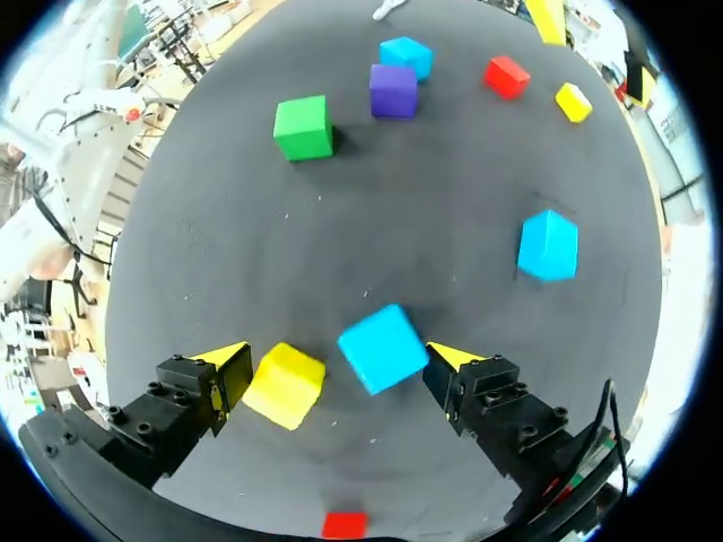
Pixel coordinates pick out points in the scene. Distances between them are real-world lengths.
Prompt: how far is it pixel (505, 265) to pixel (460, 318)
Reply in plain English.
Response: roughly 4.4cm

Prompt: Give me the depth of pixel (505, 265). Reply in plain English.
Response: I'd estimate 12.2cm.

Prompt: Which is nearer to us in this shot, pixel (223, 355) or pixel (469, 87)? Reply in plain English.
Response: The closer one is pixel (223, 355).

Prompt: Does pixel (460, 318) or pixel (292, 426) sit farther from the camera? Reply in plain English.
Response: Pixel (460, 318), I'd say.

Prompt: At what distance from the camera does pixel (414, 273) appear? Reply in plain English.
Response: I'd estimate 12.7cm.

